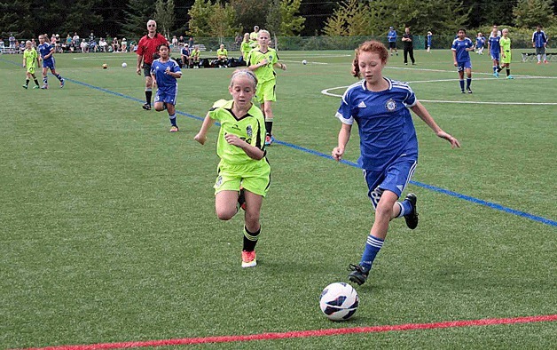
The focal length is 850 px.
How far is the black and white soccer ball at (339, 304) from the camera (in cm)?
562.5
